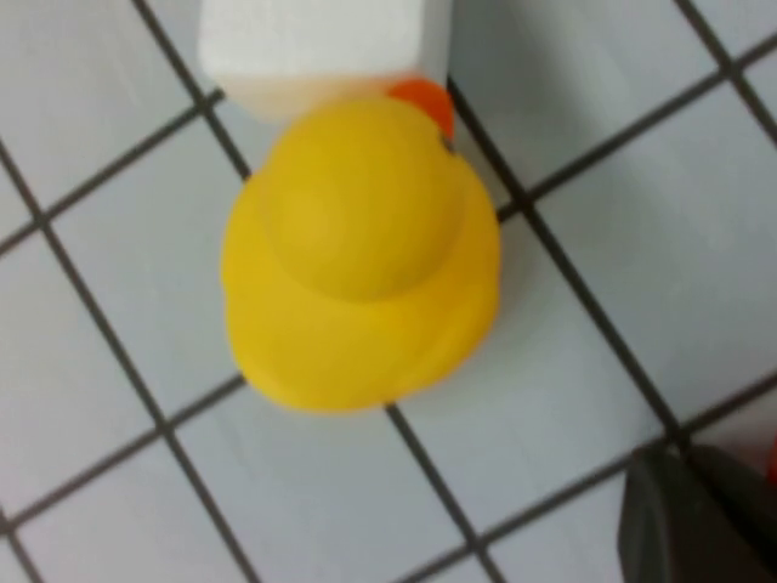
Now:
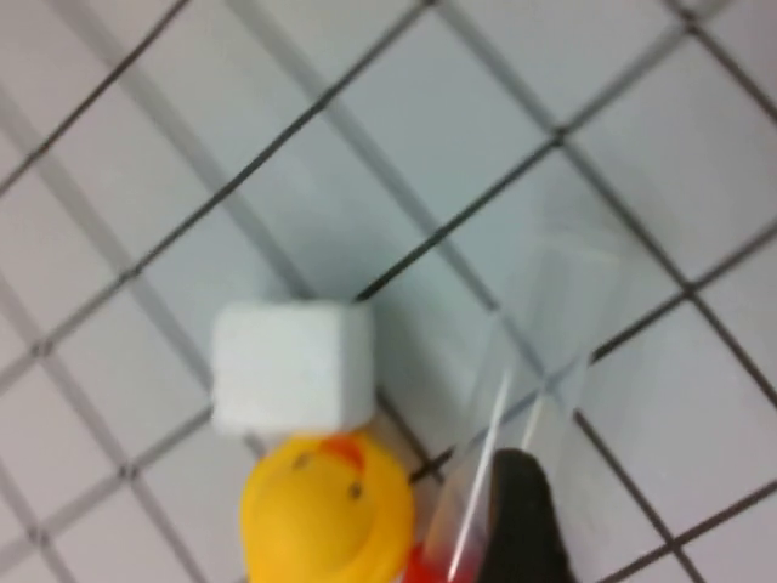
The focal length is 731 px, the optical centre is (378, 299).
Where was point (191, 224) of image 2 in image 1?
out of view
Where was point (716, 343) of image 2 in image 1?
out of view
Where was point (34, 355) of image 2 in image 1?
out of view
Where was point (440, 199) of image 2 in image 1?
out of view
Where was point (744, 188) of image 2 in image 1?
out of view
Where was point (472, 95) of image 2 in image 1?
out of view
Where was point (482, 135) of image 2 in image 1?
out of view
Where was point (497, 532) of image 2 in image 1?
on the gripper
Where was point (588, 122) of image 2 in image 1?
out of view
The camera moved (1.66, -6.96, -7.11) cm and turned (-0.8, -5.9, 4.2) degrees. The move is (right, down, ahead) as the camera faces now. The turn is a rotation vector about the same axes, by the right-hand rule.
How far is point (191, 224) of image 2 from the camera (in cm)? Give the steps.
Match in image 1: out of view, so can't triangulate
Depth by eye ≈ 23.6 cm
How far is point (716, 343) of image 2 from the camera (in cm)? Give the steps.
Match in image 1: out of view, so can't triangulate
Depth by eye ≈ 19.9 cm
